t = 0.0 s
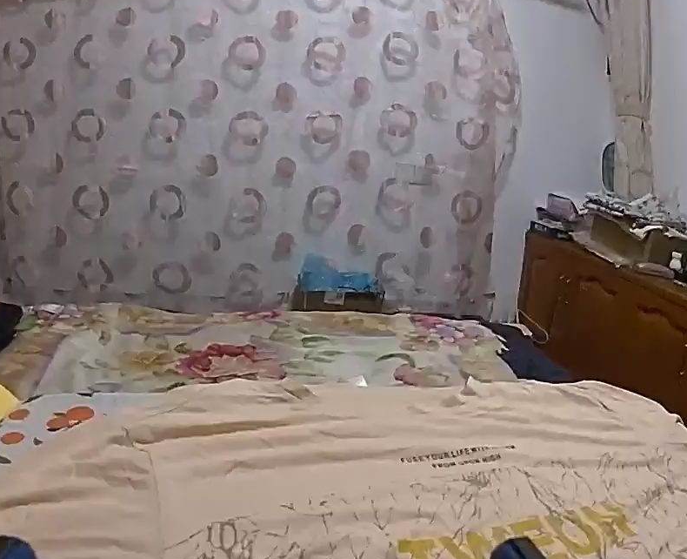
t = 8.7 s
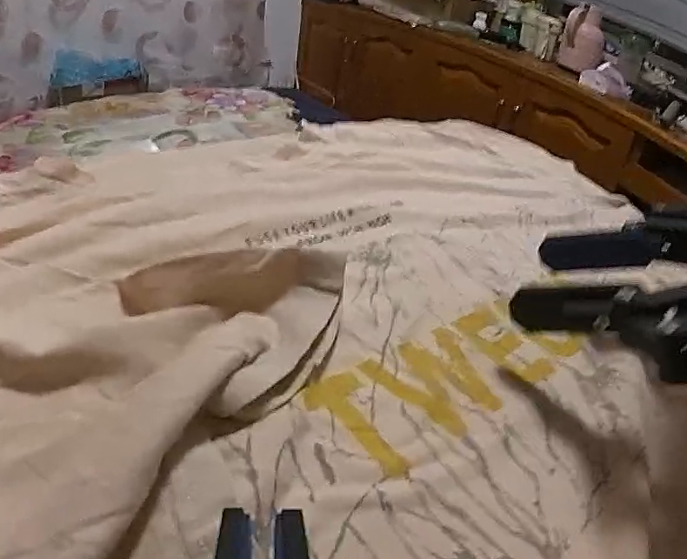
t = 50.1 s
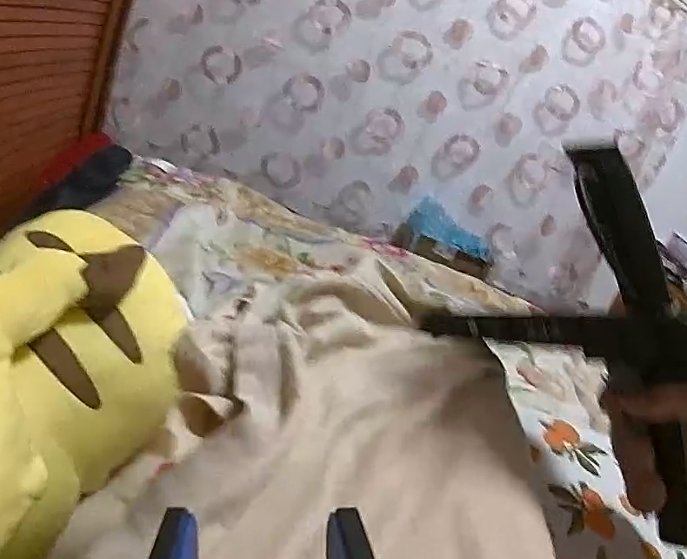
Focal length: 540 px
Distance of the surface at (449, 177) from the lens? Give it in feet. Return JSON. {"answer_ft": 6.9}
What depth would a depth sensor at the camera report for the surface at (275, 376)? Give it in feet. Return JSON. {"answer_ft": 0.7}
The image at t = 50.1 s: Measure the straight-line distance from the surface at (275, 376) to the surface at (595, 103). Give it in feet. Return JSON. {"answer_ft": 7.2}
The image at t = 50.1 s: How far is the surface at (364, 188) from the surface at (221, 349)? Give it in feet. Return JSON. {"answer_ft": 6.3}
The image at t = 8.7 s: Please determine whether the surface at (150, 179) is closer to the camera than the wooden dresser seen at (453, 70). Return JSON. {"answer": true}
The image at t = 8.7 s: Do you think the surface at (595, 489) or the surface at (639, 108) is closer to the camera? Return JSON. {"answer": "surface at (595, 489)"}
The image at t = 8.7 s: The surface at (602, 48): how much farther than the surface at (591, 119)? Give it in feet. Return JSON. {"answer_ft": 0.7}
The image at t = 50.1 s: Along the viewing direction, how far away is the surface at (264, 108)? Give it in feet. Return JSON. {"answer_ft": 6.4}
